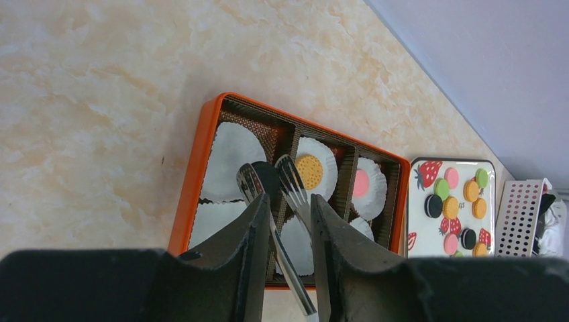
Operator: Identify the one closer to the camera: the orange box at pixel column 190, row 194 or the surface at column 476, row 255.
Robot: the orange box at pixel column 190, row 194
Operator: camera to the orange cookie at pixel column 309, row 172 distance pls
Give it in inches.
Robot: 15.9in
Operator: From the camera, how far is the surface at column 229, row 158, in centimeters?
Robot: 35.2cm
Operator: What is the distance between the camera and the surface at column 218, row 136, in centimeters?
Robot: 34.5cm
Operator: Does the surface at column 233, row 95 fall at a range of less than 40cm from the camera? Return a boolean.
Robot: true
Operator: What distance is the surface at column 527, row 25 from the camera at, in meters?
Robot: 0.429m
